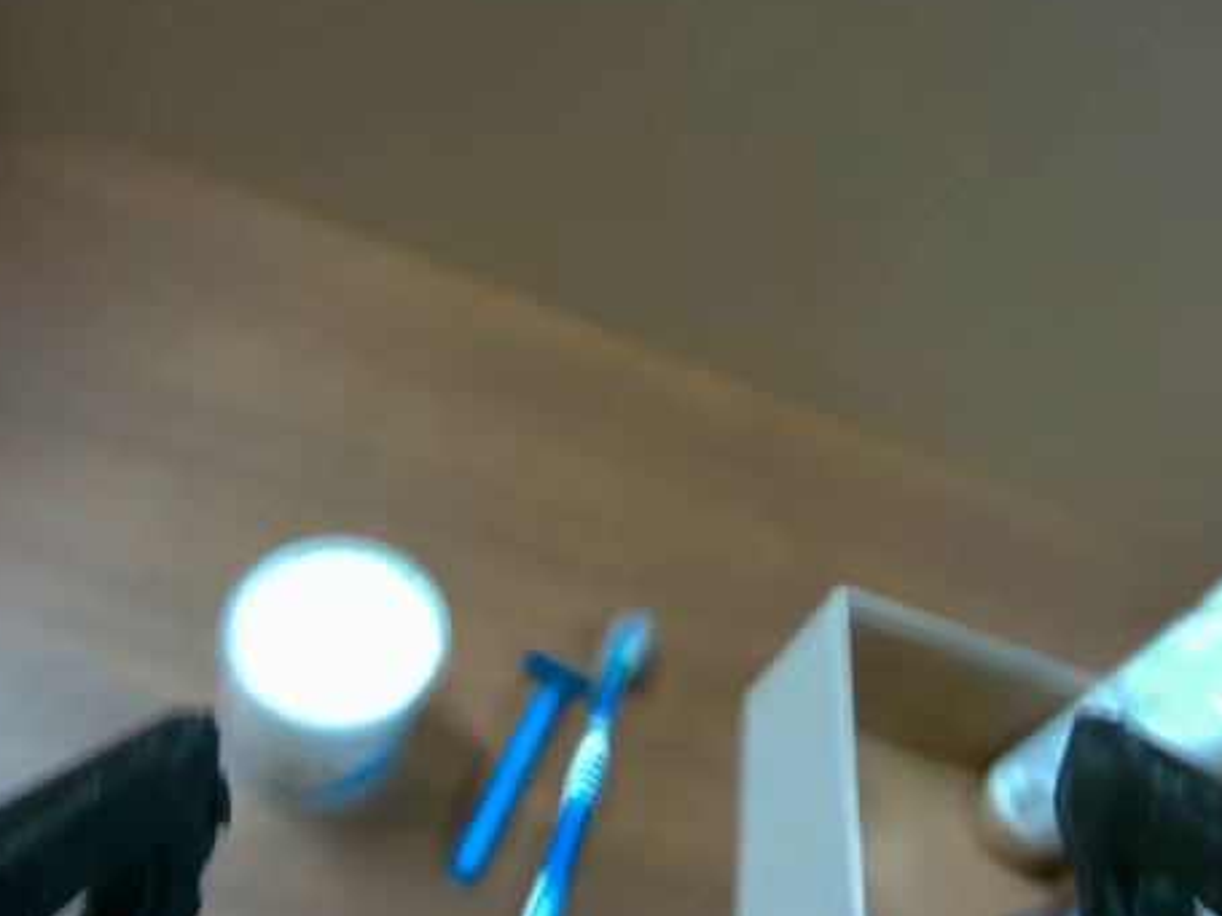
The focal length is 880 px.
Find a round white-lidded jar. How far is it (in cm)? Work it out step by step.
Location: (337, 635)
Opposite edges: (227, 619), (415, 712)
Size in the image = √((415 − 227)² + (712 − 619)²) = 210 px
True size ≈ 7.7 cm
Distance from the camera = focal length × true size / size in the image = 880 × 7.7 / 210 = 32.3 cm
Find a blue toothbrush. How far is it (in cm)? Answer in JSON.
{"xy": [629, 635], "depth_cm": 45.8}
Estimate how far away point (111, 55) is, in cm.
56.5
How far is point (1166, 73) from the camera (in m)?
0.507
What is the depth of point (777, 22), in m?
0.514
